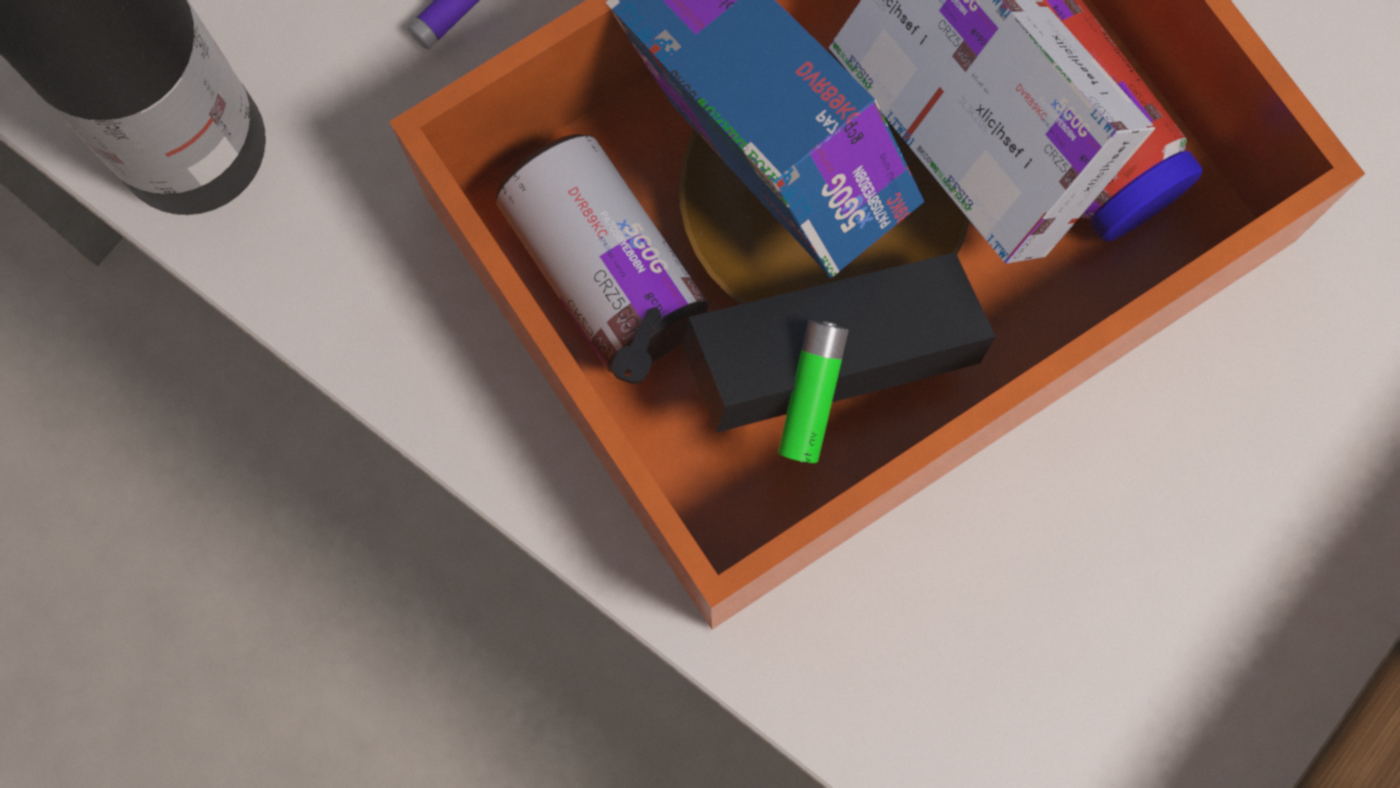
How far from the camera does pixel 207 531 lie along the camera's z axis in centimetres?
176.3

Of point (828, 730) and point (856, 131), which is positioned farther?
point (828, 730)

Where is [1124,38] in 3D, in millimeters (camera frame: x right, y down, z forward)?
(246, -206, 1101)

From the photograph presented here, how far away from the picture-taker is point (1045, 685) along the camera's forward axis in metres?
1.032

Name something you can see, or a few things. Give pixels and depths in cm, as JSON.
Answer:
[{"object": "block", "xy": [879, 348], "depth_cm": 98.3}, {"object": "battery", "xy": [813, 391], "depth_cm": 95.9}]

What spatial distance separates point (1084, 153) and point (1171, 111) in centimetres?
17.8

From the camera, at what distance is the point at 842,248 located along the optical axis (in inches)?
38.47

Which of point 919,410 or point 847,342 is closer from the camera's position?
point 847,342

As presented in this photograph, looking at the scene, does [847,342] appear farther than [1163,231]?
No

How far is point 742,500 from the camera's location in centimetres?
105.1

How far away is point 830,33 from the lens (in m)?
1.109

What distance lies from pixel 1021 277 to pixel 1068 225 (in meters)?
0.085

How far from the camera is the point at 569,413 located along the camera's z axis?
1057 mm

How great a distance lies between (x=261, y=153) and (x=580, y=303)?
22.1cm

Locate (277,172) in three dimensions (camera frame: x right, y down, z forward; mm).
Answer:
(-244, -128, 1097)

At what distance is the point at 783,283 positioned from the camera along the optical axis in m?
1.069

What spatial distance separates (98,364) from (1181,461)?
112.0 cm

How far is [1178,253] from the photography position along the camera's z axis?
3.542ft
